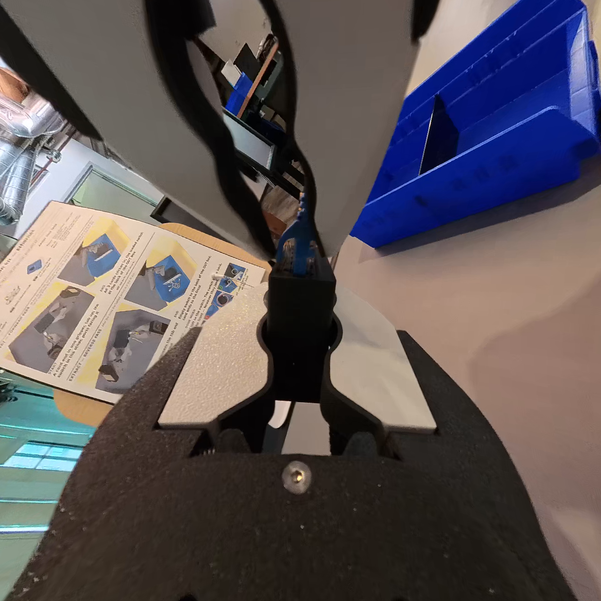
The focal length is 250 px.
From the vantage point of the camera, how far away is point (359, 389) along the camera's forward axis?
7.2 centimetres

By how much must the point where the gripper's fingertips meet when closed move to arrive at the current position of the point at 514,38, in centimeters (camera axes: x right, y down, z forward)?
(26.3, -31.3, 16.4)

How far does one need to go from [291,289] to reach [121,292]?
431 mm

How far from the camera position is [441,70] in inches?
14.28

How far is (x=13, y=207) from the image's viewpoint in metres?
2.504

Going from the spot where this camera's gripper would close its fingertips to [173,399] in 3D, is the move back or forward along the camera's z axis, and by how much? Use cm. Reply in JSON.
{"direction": "back", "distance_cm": 7.7}

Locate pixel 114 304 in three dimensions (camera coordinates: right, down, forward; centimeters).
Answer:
(-29.5, 0.6, 40.1)

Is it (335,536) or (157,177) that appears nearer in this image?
(335,536)

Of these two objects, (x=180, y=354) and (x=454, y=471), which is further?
(x=180, y=354)

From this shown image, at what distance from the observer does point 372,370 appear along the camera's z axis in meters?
0.078

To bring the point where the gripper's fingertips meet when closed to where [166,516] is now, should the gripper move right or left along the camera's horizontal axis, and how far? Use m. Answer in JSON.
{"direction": "left", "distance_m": 0.022}

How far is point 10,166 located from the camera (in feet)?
8.015

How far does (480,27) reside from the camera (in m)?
0.550

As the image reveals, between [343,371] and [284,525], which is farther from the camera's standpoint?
[343,371]

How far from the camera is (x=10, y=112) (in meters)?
2.170

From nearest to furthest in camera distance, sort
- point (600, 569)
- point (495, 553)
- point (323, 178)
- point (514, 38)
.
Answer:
point (495, 553), point (323, 178), point (600, 569), point (514, 38)

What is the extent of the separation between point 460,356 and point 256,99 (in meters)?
2.586

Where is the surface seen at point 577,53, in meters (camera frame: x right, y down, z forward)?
(0.285, -0.255, 0.260)

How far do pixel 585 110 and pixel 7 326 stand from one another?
75.0 centimetres

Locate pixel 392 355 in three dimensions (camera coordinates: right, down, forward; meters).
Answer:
(0.030, 0.018, 0.083)

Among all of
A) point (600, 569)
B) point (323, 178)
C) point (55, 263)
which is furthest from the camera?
point (55, 263)

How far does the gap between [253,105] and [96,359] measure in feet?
8.160

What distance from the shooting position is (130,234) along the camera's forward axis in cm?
43.8

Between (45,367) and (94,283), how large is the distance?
13.5 centimetres

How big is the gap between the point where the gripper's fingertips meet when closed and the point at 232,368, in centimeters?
7.6

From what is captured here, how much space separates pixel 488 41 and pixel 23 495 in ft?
22.444

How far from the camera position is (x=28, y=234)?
17.84 inches
